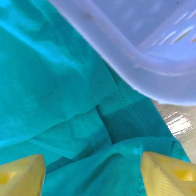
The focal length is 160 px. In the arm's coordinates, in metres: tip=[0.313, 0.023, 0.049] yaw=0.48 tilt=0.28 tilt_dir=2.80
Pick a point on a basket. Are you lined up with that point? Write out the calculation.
Basket: at (154, 49)
Where the gripper would land: (100, 136)
Offset right in the image ≈ 0.036 m
Offset up in the image ≈ 0.063 m
Image right, in the arm's axes = (cos(yaw), sin(yaw)) = (cos(0.48), sin(0.48)) = (0.887, 0.462)
Image up, in the arm's axes = (-sin(yaw), cos(yaw)) = (-0.462, 0.887)
Move = offset right × image right + offset up × image up = 0.036 × (0.887, 0.462) + 0.063 × (-0.462, 0.887) = (0.003, 0.073) m
Goal = tip + move = (0.313, 0.023) + (0.003, 0.073) = (0.316, 0.096) m
Length of the move = √(0.003² + 0.073²) = 0.073 m
Lined up (within 0.02 m)? 0.073 ≥ 0.02, so no
